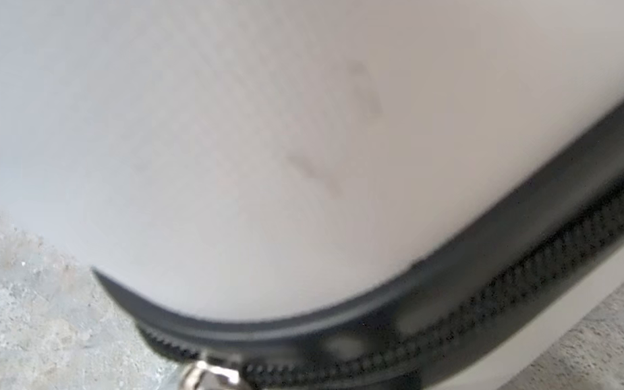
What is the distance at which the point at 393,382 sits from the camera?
0.269 ft

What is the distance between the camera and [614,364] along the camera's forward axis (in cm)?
15.1

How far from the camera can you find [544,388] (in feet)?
0.513

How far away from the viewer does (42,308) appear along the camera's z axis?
27.9 cm

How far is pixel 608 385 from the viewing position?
0.487 ft

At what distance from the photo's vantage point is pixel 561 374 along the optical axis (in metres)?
0.156

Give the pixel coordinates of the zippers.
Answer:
(552, 257)
